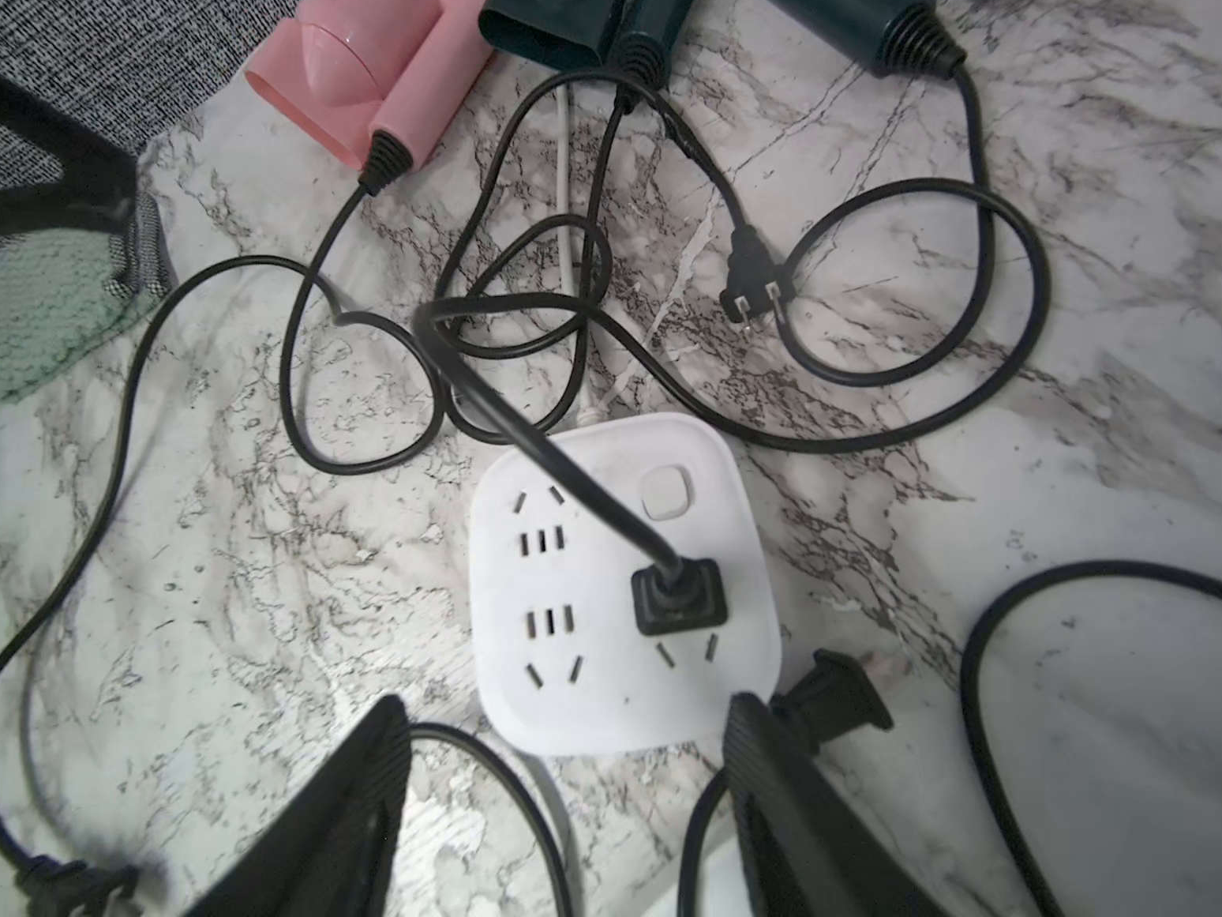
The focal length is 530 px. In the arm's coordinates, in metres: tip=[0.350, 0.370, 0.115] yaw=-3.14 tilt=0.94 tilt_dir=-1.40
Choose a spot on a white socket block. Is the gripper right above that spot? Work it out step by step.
White socket block: pixel (586, 688)
Spot straight below the gripper: (627, 723)
Offset right in the image ≈ -0.012 m
Offset up in the image ≈ 0.009 m
Image right, in the arm's axes = (cos(yaw), sin(yaw)) = (cos(-3.14), sin(-3.14)) = (-1.000, -0.002)
Image up, in the arm's axes = (-sin(yaw), cos(yaw)) = (0.002, -1.000)
Move = offset right · image right + offset up · image up = -0.012 · (-1.000, -0.002) + 0.009 · (0.002, -1.000) = (0.012, -0.009) m
Goal = tip + move = (0.350, 0.370) + (0.012, -0.009) = (0.362, 0.361) m
Distance to move = √(0.012² + (-0.009)²) = 0.015 m
Lined up (within 0.02 m)? 0.015 < 0.02, so yes
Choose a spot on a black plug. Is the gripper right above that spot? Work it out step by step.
Black plug: pixel (71, 888)
Spot straight below the gripper: (627, 723)
Offset right in the image ≈ -0.205 m
Offset up in the image ≈ -0.053 m
Image right, in the arm's axes = (cos(yaw), sin(yaw)) = (cos(-3.14), sin(-3.14)) = (-1.000, -0.002)
Image up, in the arm's axes = (-sin(yaw), cos(yaw)) = (0.002, -1.000)
Move = offset right · image right + offset up · image up = -0.205 · (-1.000, -0.002) + (-0.053) · (0.002, -1.000) = (0.205, 0.053) m
Goal = tip + move = (0.350, 0.370) + (0.205, 0.053) = (0.555, 0.423) m
Distance to move = √(0.205² + 0.053²) = 0.212 m
Lined up (within 0.02 m)? 0.212 ≥ 0.02, so no
